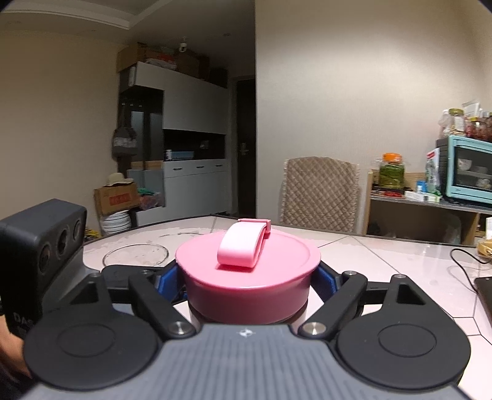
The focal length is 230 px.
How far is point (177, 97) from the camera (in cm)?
231.1
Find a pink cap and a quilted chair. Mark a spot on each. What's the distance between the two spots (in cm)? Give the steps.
Pink cap: pixel (249, 277), depth: about 10.5 cm
Quilted chair: pixel (320, 194), depth: about 121.7 cm
Offset across the image: about 41.1 cm
Depth offset = 121.7 - 10.5 = 111.2 cm
Distance = sqrt(offset across the image^2 + depth offset^2) = sqrt(41.1^2 + 111.2^2) = 118.6 cm
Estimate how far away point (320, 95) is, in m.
1.244
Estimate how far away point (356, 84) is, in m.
1.114
